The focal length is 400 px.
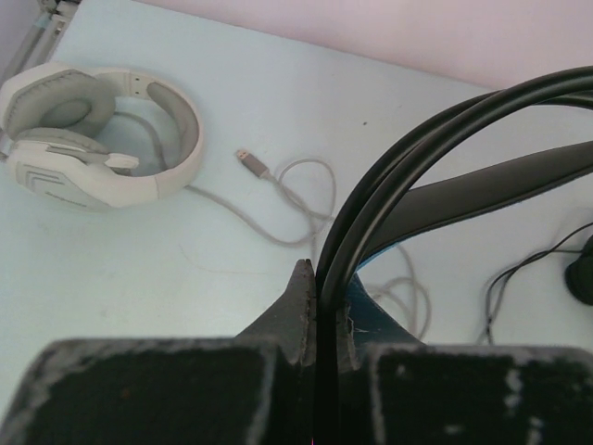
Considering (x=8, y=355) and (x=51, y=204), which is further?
(x=51, y=204)

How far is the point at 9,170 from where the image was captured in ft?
1.414

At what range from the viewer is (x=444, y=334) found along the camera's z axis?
48.6cm

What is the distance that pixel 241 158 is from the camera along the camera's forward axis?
0.542 m

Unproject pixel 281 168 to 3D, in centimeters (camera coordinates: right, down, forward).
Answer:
(-2.0, -7.4, 55.0)

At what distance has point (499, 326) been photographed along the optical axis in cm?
49.9

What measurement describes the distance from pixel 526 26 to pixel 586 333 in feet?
1.484

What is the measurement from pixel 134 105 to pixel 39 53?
0.176 metres

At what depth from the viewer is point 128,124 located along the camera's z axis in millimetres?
544

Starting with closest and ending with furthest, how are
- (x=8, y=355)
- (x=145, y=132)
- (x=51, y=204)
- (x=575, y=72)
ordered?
(x=575, y=72) < (x=8, y=355) < (x=51, y=204) < (x=145, y=132)

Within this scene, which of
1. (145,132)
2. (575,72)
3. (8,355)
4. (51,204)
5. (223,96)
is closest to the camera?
(575,72)

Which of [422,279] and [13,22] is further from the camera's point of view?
[13,22]

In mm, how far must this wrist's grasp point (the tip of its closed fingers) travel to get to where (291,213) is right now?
378

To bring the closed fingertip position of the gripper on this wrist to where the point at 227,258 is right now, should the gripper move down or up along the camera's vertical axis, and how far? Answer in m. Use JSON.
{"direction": "down", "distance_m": 0.025}

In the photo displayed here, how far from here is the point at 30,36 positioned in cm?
61.4

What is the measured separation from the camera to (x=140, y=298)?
46.1 centimetres

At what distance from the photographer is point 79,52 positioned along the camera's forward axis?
22.93 inches

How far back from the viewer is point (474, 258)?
1.751 feet

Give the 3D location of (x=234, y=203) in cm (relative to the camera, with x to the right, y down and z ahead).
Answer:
(-7.7, -2.4, 52.1)

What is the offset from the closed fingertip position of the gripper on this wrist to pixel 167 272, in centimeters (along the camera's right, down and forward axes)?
(-16.0, 3.9, 32.7)

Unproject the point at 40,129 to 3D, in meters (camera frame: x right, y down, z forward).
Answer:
(-0.259, -0.095, 0.428)

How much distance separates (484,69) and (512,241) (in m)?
0.298

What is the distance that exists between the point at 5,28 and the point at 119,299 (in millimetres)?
433

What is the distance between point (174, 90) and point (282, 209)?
0.666 feet

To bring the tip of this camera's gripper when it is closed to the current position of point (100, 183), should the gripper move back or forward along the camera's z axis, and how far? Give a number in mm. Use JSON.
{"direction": "forward", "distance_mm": 283}

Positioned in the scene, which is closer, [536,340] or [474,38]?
[536,340]

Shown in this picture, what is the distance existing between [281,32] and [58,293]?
0.486 metres
